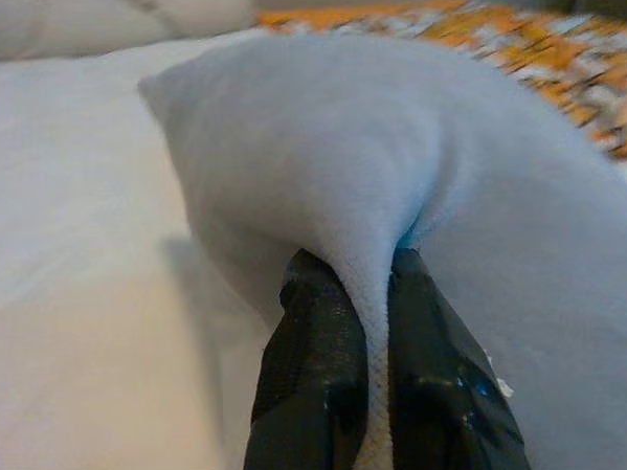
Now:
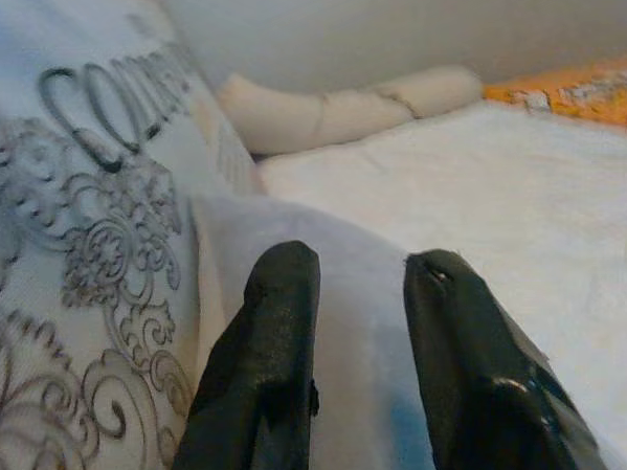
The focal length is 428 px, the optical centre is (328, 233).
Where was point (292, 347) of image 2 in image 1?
on the gripper
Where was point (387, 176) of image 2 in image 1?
[109, 100]
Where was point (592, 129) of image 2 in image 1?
hidden
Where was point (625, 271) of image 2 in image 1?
hidden
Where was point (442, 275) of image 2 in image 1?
on the gripper
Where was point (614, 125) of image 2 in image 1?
hidden
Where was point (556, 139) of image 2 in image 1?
hidden
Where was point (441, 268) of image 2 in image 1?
on the gripper
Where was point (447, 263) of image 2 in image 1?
on the gripper
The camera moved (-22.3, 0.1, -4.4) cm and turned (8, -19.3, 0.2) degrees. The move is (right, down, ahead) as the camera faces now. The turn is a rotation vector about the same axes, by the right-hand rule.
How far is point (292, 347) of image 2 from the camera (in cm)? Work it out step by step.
Same point in image 1: it moves with the camera, so can't triangulate
Depth ≈ 6.6 cm
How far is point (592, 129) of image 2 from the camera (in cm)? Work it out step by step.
Same point in image 1: hidden, so can't triangulate
Depth ≈ 86.1 cm
